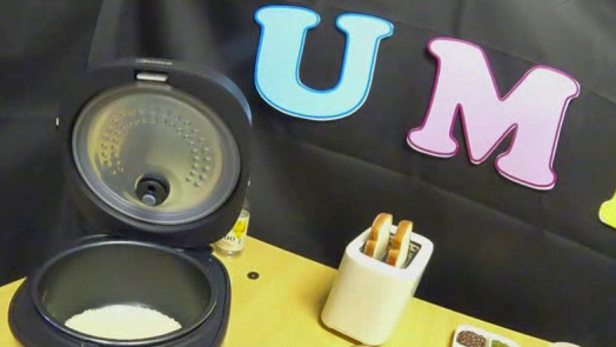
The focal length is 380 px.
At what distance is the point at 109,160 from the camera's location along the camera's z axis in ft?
1.384

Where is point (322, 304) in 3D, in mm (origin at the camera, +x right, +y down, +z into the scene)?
(33, 280, 678)

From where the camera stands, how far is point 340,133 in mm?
866

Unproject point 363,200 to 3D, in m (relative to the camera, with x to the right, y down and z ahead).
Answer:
(0.130, 0.068, 0.862)

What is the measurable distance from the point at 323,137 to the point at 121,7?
770 mm

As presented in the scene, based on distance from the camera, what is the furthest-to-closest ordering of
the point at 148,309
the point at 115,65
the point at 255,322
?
the point at 255,322 > the point at 148,309 > the point at 115,65

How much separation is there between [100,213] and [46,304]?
160 millimetres

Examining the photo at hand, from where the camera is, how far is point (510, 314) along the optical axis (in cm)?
77.0

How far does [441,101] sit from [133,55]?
0.852m

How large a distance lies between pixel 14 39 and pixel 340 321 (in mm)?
1064

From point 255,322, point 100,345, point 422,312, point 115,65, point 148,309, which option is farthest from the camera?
point 422,312

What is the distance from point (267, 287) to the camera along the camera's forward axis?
696 mm

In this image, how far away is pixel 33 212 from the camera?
0.873 metres

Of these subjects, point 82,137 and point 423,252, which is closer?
point 82,137

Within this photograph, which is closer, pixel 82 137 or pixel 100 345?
pixel 100 345

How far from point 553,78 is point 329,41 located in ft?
1.770

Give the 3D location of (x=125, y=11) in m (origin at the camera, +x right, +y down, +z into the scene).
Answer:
(-0.524, -0.591, 0.959)

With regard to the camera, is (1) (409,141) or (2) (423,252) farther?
(1) (409,141)

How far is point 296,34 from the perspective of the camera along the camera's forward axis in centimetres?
86.9

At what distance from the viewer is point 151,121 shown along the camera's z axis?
1.304ft

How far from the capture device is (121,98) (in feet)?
1.213

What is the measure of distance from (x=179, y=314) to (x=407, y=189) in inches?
22.87

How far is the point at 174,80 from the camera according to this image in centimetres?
35.3
